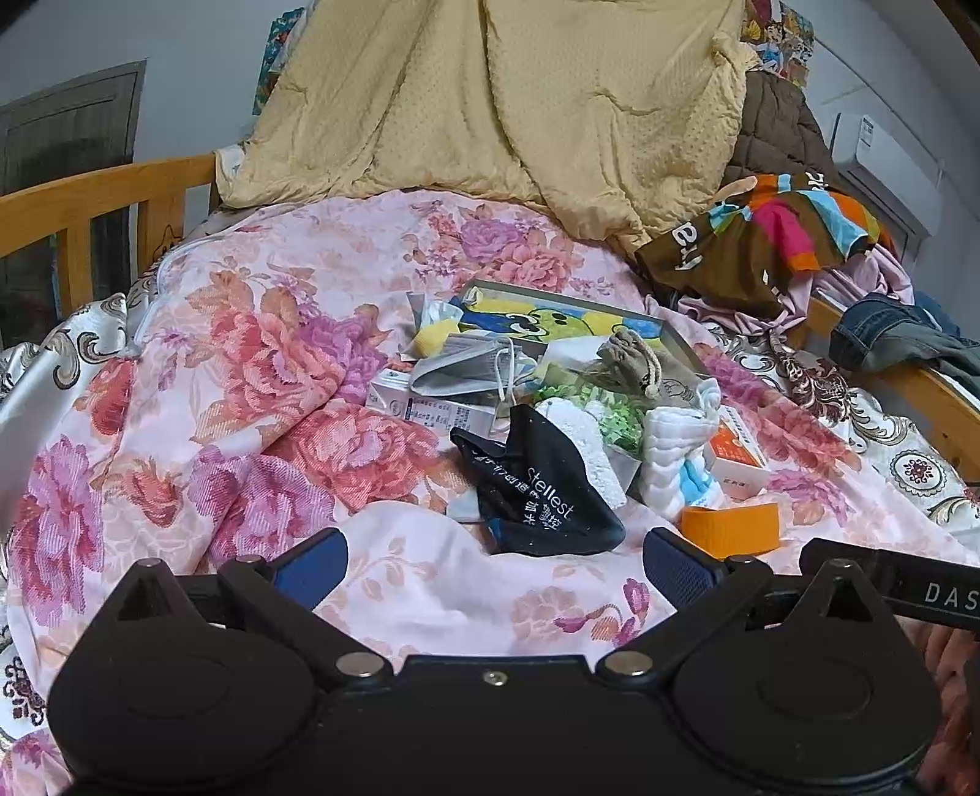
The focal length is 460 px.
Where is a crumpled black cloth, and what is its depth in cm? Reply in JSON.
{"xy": [539, 484], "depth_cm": 32.3}
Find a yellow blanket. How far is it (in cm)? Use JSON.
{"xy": [490, 111], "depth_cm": 93.4}
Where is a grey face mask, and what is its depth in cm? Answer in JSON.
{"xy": [472, 368], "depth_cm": 38.7}
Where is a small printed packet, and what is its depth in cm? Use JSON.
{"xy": [423, 408], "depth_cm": 38.7}
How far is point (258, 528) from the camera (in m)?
0.228
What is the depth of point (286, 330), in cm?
37.8
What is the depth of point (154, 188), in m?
0.451
